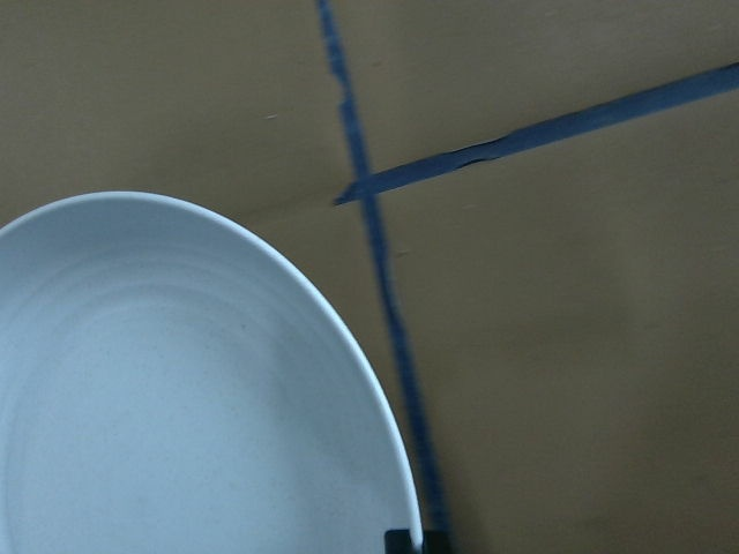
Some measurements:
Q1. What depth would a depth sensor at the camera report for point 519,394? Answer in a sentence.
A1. Point 519,394 lies at roughly 25.0 cm from the camera.

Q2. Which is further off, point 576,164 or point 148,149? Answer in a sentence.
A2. Between point 576,164 and point 148,149, the one lying at greater depth is point 148,149.

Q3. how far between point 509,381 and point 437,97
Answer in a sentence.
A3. Point 437,97 lies at a distance from point 509,381 of about 14.0 cm.

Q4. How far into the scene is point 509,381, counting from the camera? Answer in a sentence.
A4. The camera sees point 509,381 at a depth of 25.2 cm.

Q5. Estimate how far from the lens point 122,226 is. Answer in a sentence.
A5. Looking through the camera, point 122,226 is about 19.7 cm away.

